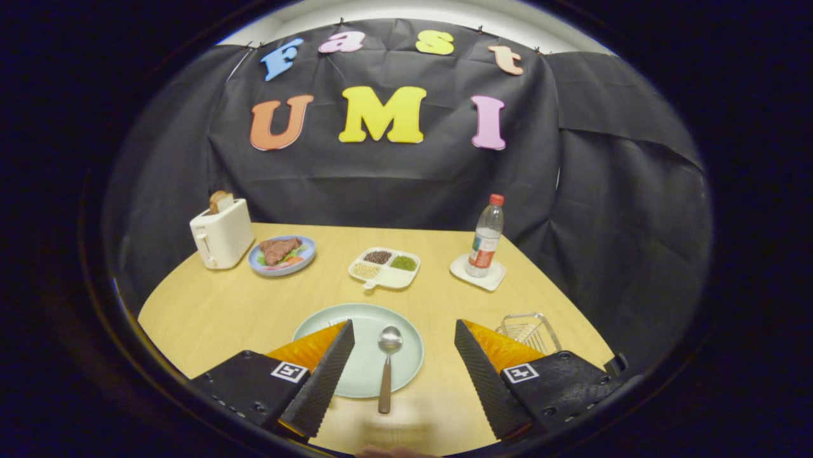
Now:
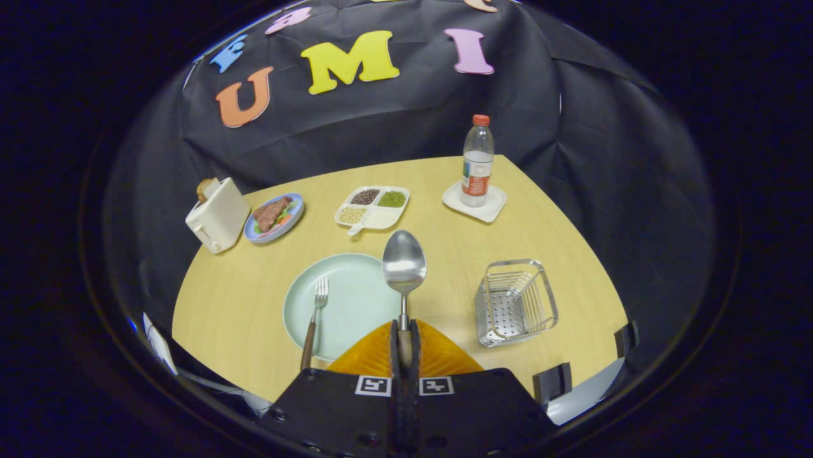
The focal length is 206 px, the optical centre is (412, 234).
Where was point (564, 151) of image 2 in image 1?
[554, 229]
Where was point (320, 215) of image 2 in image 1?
[331, 265]
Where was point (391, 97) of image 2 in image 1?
[410, 163]
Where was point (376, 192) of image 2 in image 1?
[388, 254]
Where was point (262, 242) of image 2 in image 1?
[266, 274]
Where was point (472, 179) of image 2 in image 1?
[480, 252]
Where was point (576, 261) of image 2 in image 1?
[566, 320]
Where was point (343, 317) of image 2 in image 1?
[356, 362]
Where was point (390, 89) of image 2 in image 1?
[411, 154]
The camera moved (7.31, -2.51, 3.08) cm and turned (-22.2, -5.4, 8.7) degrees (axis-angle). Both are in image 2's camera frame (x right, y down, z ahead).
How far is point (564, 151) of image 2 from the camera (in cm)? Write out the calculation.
Match in image 1: (554, 229)
Lens distortion: too large to triangulate
Estimated depth ~ 66.1 cm
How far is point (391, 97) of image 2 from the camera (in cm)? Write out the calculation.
Match in image 1: (410, 163)
Lens distortion: too large to triangulate
Estimated depth ~ 59.9 cm
